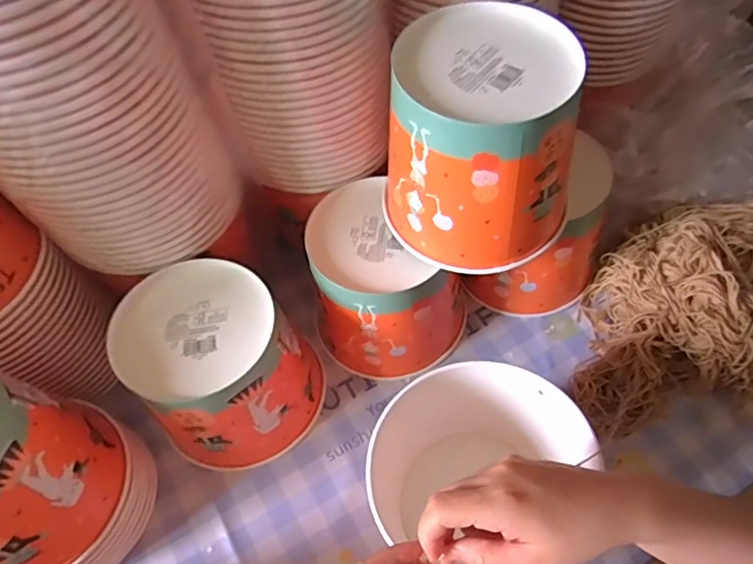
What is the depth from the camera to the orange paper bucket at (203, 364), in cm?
48.0
